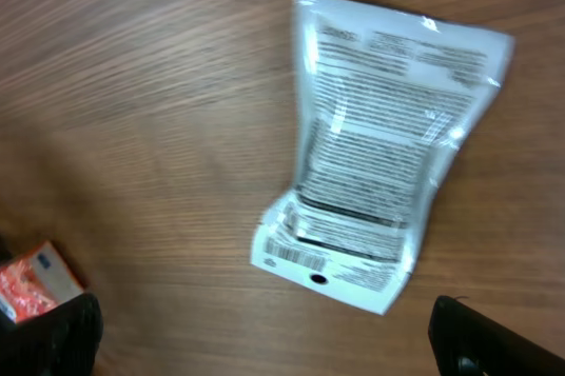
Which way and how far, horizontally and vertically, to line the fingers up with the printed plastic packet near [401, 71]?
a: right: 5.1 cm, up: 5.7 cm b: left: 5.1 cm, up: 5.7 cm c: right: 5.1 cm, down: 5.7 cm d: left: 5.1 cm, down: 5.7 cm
a: right: 5.1 cm, up: 5.7 cm
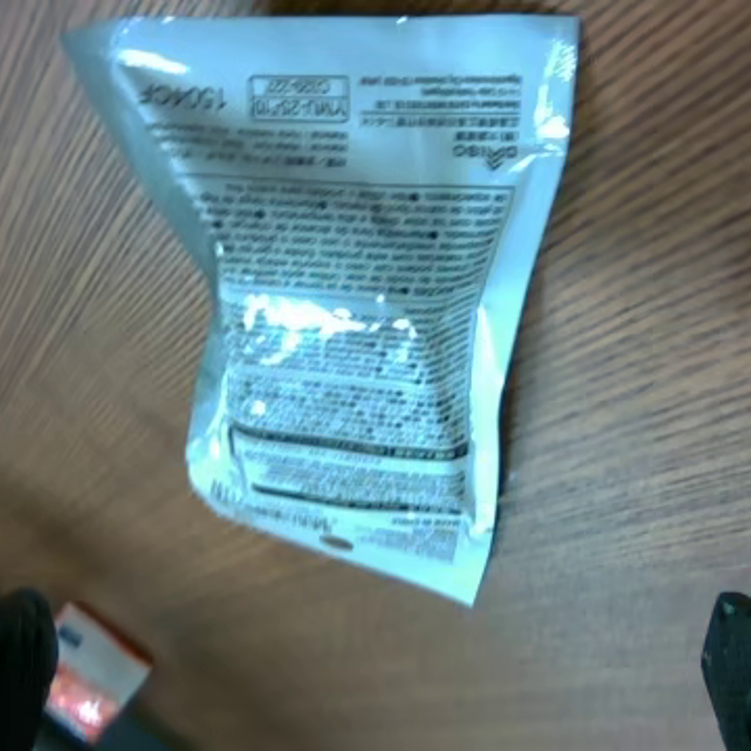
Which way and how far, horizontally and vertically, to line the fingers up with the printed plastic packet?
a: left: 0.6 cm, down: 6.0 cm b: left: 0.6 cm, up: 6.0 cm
b: left: 0.6 cm, up: 6.0 cm
